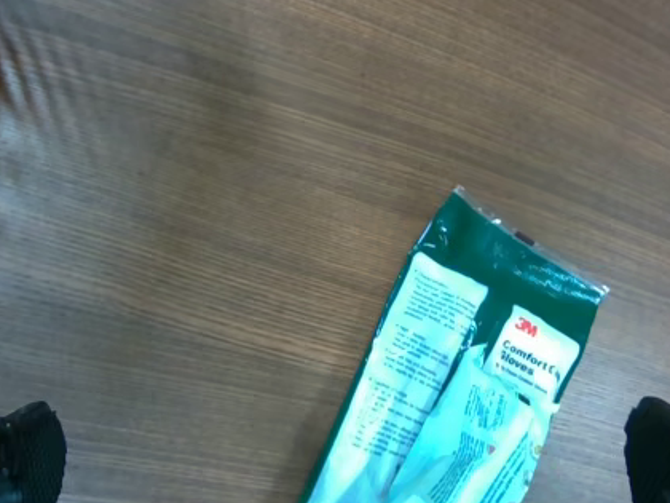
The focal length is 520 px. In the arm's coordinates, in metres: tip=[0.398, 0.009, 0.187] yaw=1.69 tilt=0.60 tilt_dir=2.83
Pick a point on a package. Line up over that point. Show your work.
Package: pixel (425, 468)
Where the gripper would land: (255, 335)
Error right in the picture ≈ 0.091 m
Error up in the picture ≈ -0.072 m
Picture right, in the arm's axes = (cos(yaw), sin(yaw)) = (cos(1.69), sin(1.69)) = (-0.119, 0.993)
Picture up, in the arm's axes = (-sin(yaw), cos(yaw)) = (-0.993, -0.119)
Move = error right × picture right + error up × picture up = 0.091 × (-0.119, 0.993) + (-0.072) × (-0.993, -0.119) = (0.061, 0.099) m
Goal = tip + move = (0.398, 0.009) + (0.061, 0.099) = (0.459, 0.108) m
Distance to move = √(0.061² + 0.099²) = 0.116 m
Lined up to begin with (within 0.02 m)? 0.116 ≥ 0.02, so no
